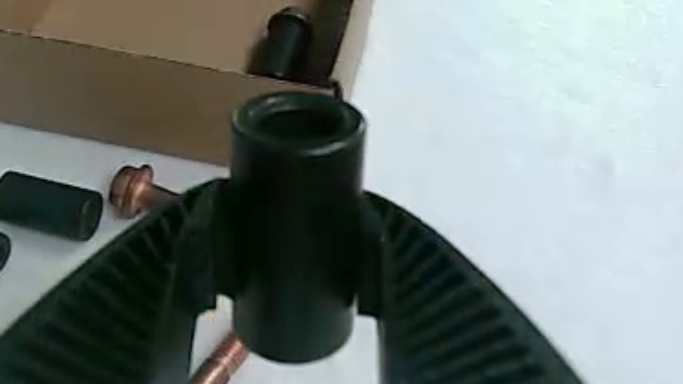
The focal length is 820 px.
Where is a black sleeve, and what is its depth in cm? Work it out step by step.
Pixel: (299, 170)
Edge pixels: (292, 92), (292, 362)
Span in the image = 362 - 92 = 270 px
Real span: about 4.3 cm
Distance from the camera = focal length * real span / span in the image = 820 * 4.3 / 270 = 13.1 cm
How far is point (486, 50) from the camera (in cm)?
38.5
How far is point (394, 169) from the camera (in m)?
0.327
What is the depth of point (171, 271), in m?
0.110
